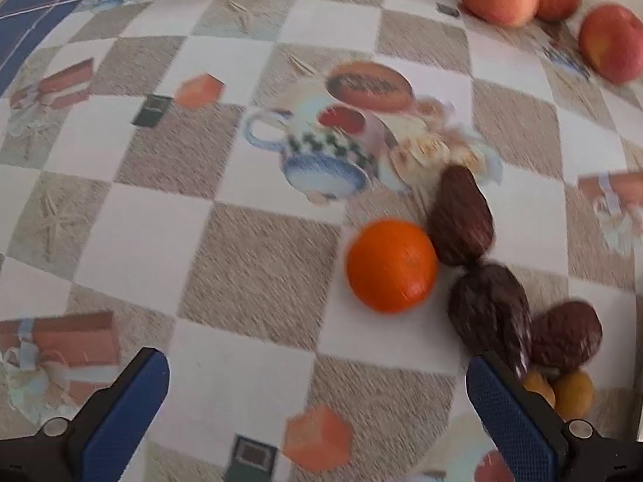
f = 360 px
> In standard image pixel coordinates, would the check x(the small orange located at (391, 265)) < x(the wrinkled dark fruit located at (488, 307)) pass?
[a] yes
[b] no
a
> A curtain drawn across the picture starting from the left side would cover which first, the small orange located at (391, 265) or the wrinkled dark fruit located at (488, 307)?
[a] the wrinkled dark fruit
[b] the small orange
b
